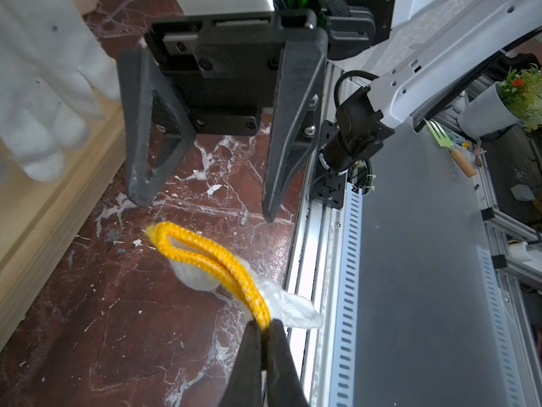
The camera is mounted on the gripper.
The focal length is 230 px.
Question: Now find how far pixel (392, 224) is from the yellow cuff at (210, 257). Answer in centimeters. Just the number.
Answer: 48.8

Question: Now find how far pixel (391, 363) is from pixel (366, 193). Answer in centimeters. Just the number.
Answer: 28.9

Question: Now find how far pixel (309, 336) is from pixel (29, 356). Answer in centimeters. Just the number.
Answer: 33.0

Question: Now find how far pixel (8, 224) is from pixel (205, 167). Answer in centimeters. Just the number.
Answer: 24.5

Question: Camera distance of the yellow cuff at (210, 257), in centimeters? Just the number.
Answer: 9.7

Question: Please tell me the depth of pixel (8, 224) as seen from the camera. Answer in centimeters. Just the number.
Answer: 26.0

